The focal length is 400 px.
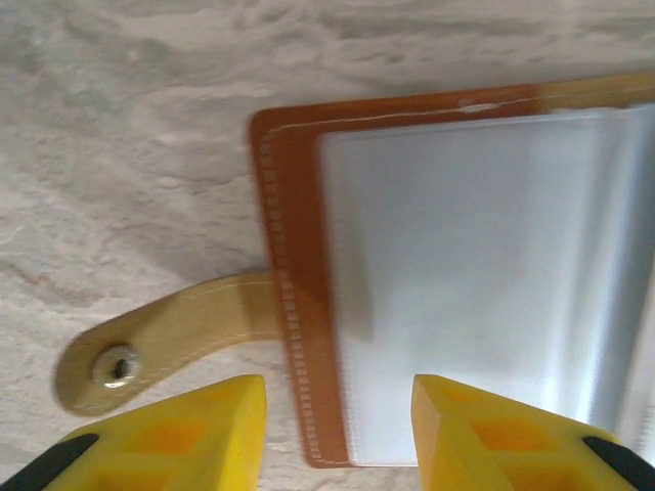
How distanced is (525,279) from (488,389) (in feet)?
0.105

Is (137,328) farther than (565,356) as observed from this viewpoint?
Yes

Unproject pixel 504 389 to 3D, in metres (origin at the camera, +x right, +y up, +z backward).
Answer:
(0.043, -0.036, -0.101)

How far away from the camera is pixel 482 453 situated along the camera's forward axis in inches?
2.30

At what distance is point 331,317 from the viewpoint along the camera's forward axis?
10.5 centimetres

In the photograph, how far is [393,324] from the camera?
10.1 cm

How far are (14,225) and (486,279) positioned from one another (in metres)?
0.135

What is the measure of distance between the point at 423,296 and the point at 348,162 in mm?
36

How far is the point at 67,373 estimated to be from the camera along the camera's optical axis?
13.4 centimetres

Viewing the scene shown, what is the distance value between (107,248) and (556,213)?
0.118 meters

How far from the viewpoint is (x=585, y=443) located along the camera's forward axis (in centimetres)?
6.0

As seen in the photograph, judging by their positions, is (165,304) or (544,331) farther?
(165,304)

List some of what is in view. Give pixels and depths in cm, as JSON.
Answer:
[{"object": "tan strap", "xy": [175, 338], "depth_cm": 11.7}, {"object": "metal snap", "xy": [114, 365], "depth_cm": 12.2}]

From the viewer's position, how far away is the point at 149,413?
71 millimetres

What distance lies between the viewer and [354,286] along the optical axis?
100 mm

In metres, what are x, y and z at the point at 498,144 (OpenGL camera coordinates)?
(0.034, 0.021, -0.082)

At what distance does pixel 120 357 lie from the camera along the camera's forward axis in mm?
121
